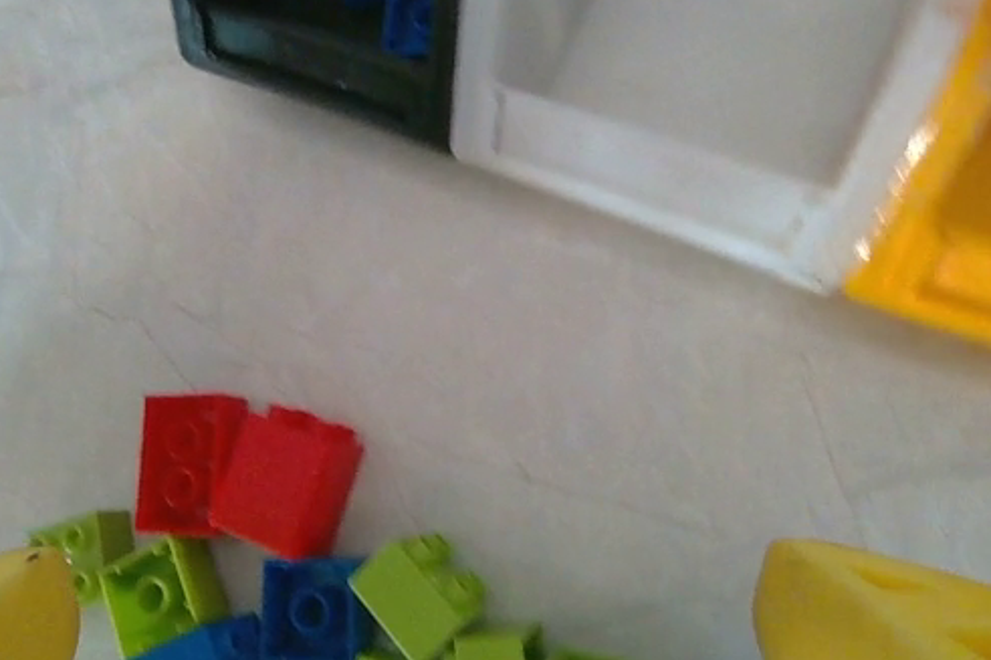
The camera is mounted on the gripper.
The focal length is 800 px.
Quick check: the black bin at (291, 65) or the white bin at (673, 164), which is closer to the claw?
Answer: The white bin.
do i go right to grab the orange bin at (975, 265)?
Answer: Yep.
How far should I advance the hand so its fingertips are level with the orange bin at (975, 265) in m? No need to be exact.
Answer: 0.11 meters.
